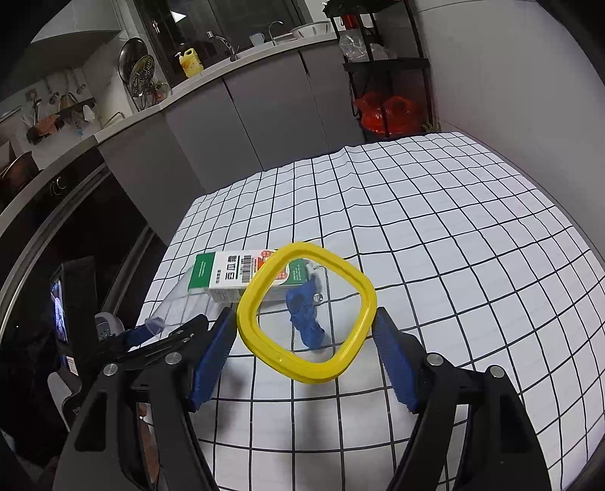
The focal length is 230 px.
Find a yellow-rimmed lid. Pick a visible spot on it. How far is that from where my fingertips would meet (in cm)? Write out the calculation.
Where the fingertips would meet: at (305, 321), depth ≈ 12.9 cm
Yellow-rimmed lid: at (303, 370), depth ≈ 10.3 cm
Ahead = object depth - fingertip depth = 10.3 - 12.9 = -2.6 cm
Right of the fingertips ≈ -0.1 cm
Down from the fingertips ≈ 1.8 cm
Distance = sqrt(ahead^2 + right^2 + down^2) = sqrt((-2.6)^2 + (-0.1)^2 + 1.8^2) = 3.2 cm
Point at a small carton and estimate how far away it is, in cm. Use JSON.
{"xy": [221, 273], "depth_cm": 22.6}
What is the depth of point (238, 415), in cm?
17.0
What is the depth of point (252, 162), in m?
1.080
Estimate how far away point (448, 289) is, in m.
0.192
